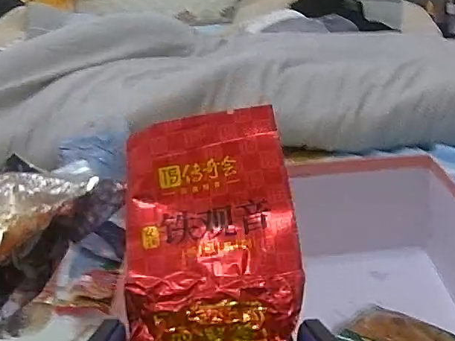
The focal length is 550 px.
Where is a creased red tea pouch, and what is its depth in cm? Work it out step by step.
Position in the image: (212, 275)
Opposite edges: (122, 268), (303, 260)
Apparent span = √((303 − 122)² + (268 − 260)²) = 181 px
Physical span ≈ 5.1 cm
Depth = focal length × physical span ÷ apparent span = 550 × 5.1 ÷ 181 = 15.5 cm
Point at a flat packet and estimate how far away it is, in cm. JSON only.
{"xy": [406, 335], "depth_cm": 42.4}
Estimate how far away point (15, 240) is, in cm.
19.8
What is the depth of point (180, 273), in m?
0.15
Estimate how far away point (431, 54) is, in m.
0.95
